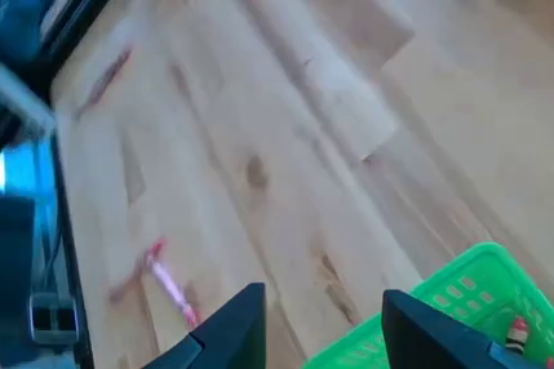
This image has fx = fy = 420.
Straight-line range from the fingertips to the green perforated plastic bin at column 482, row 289: 0.11 m.
